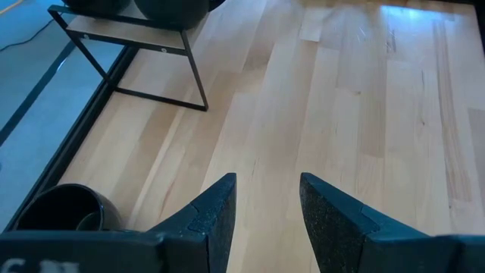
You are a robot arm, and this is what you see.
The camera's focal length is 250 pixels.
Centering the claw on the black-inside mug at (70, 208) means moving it 26 centimetres left and 16 centimetres down.
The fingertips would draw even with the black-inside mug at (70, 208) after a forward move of 20 centimetres.
